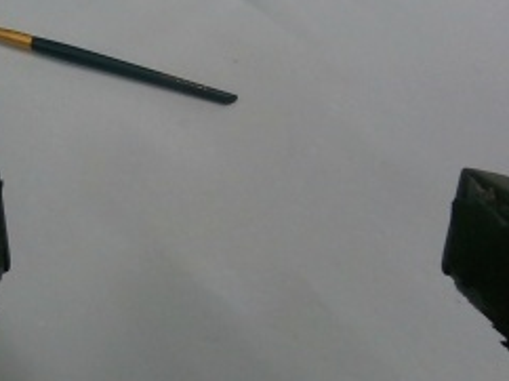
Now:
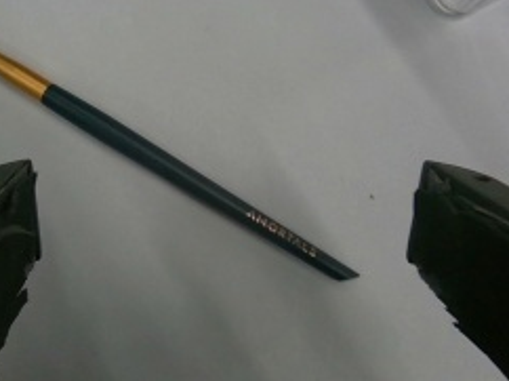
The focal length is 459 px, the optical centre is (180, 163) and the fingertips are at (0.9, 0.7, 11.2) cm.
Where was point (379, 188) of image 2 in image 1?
[239, 56]
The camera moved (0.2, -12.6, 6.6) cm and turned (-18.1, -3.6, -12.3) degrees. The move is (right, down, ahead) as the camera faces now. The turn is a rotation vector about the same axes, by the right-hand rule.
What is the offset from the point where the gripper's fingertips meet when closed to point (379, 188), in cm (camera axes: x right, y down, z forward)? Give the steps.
Same point in image 1: (239, 56)
Lens distortion: small
With the camera's turn undone = (239, 56) rotated by (18.1, 3.6, 12.3) degrees = (320, -95)
Shift in y = -95 − 188 = -283 px
Pixels from centre = -95 − 163 = -258 px
Depth = (focal length × move down − pixels from centre × move ahead) / shift = (459 × (-12.6) − (-258) × 6.6) / (-283) = (-5783.4 − (-1702.8)) / (-283) = -4080.6 / (-283) = 14.4 cm
Right of the camera = (x − centre x) × depth / focal length = (379 − 180) × 14.4 / 459 = 6.2 cm
Down from the camera = (y − centre y) × depth / focal length = (188 − 163) × 14.4 / 459 = 0.8 cm
Offset = (right, down, depth) − fingertips = (6.2, 0.8, 14.4) − (0.9, 0.7, 11.2) = (5.3, 0.1, 3.2) cm
Between the fingers? no
